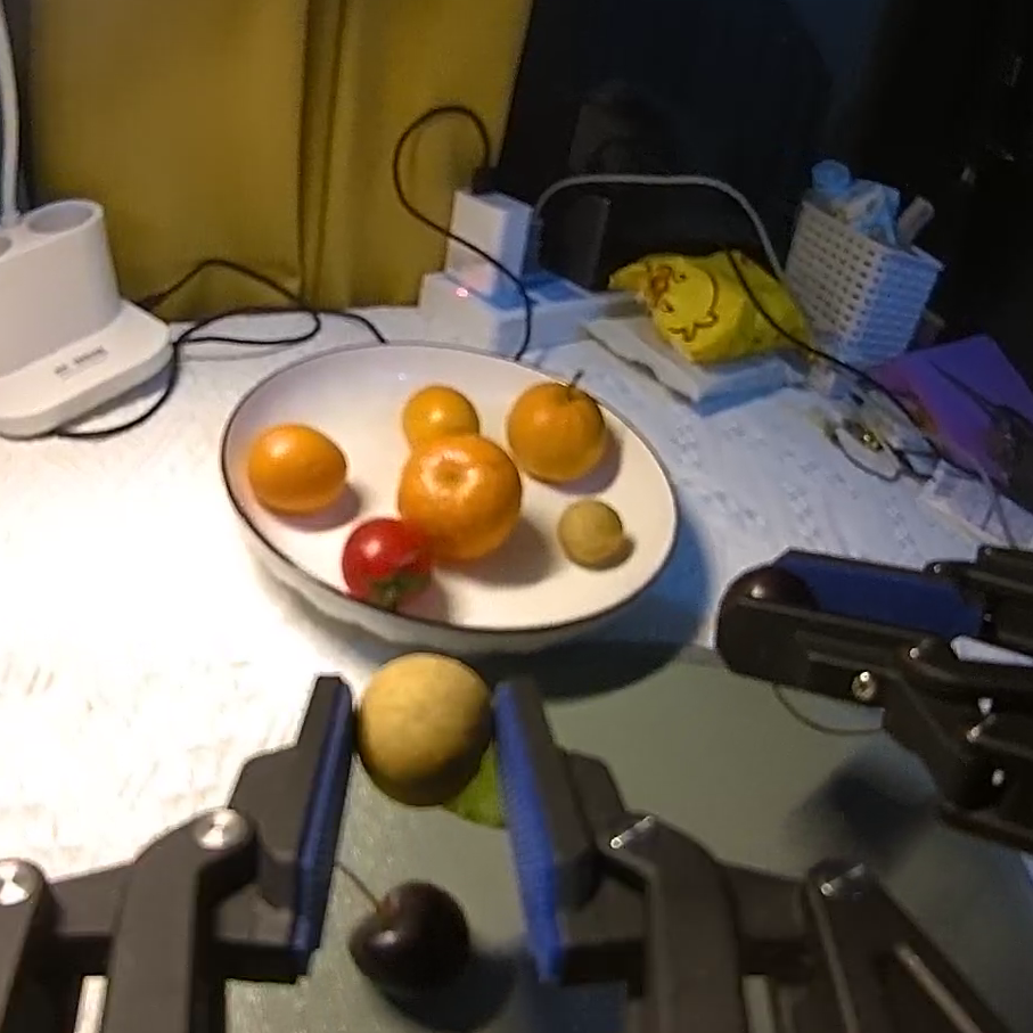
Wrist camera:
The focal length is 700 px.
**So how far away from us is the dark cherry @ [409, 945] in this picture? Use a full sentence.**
The dark cherry @ [409, 945] lies at roughly 132 millimeters from the camera.

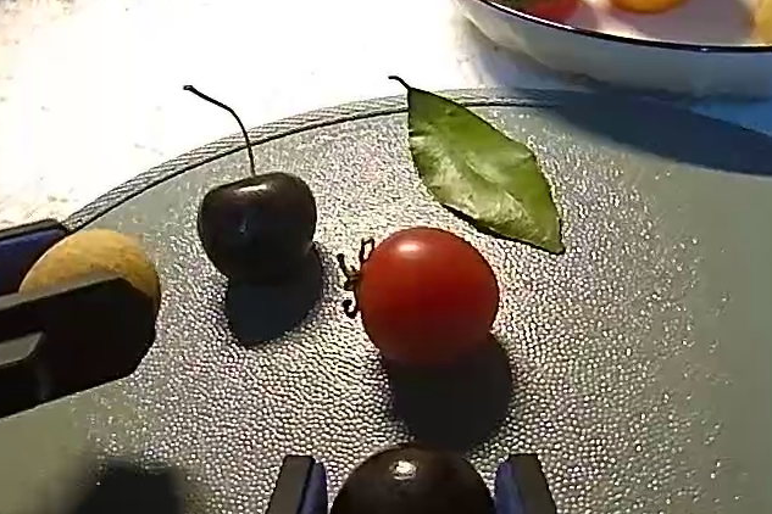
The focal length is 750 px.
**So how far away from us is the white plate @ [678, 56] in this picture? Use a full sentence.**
The white plate @ [678, 56] lies at roughly 174 millimeters from the camera.

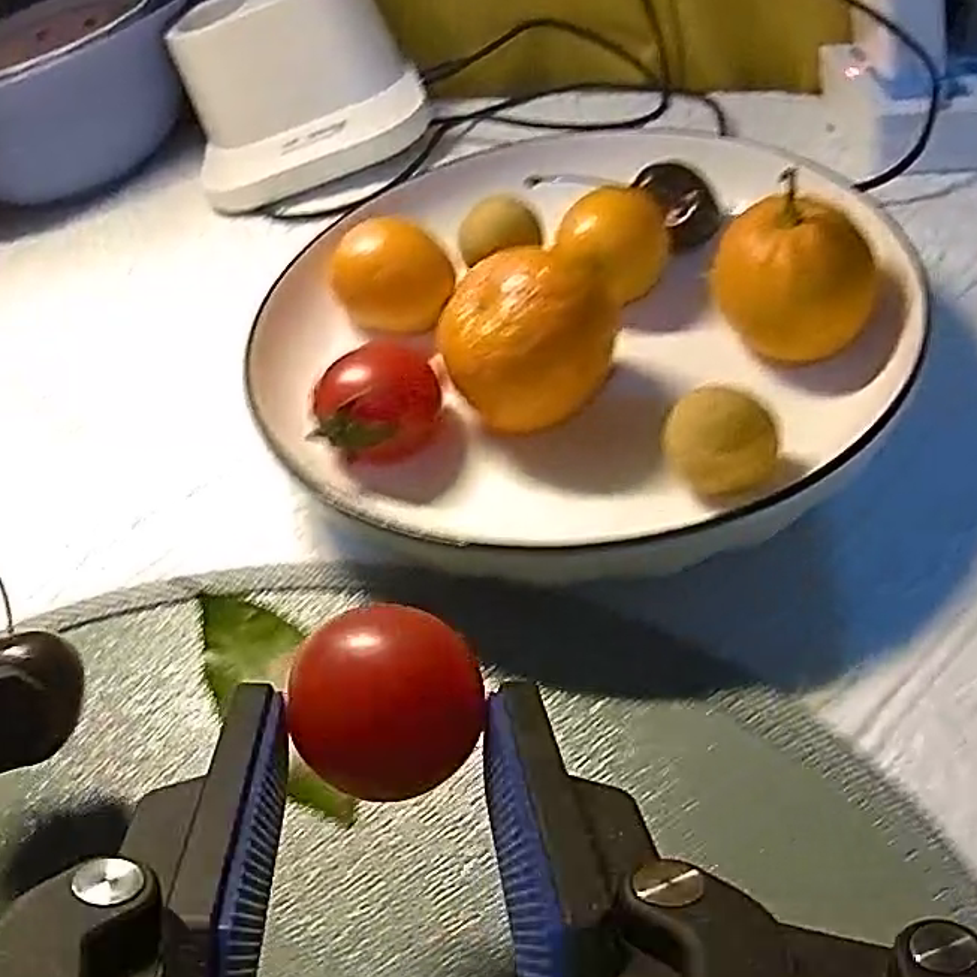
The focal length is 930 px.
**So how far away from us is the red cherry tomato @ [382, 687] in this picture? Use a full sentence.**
The red cherry tomato @ [382, 687] lies at roughly 114 millimeters from the camera.

